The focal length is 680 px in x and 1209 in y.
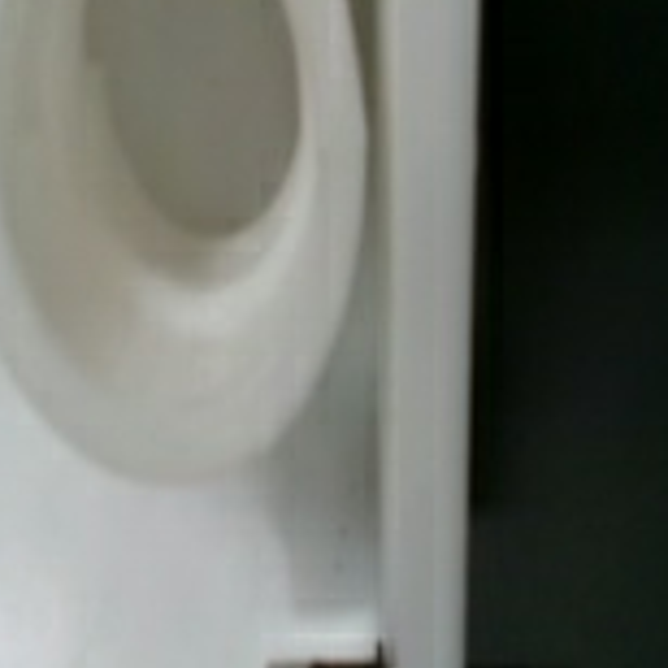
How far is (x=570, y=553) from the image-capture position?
0.112 metres

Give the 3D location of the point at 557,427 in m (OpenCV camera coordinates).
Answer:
(0.036, 0.008, 0.107)

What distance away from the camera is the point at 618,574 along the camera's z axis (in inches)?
4.43

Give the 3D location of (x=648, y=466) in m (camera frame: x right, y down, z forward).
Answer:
(0.051, 0.012, 0.109)

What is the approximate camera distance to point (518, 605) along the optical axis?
11.3 centimetres

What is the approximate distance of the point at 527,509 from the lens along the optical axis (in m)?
0.110

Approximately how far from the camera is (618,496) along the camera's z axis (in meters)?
0.110

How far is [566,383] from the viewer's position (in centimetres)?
10.6

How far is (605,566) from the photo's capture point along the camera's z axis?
11.2cm

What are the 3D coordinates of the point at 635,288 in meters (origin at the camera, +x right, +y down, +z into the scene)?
(0.046, -0.004, 0.103)

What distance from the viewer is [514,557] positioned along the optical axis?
0.112 metres

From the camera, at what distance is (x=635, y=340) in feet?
0.343
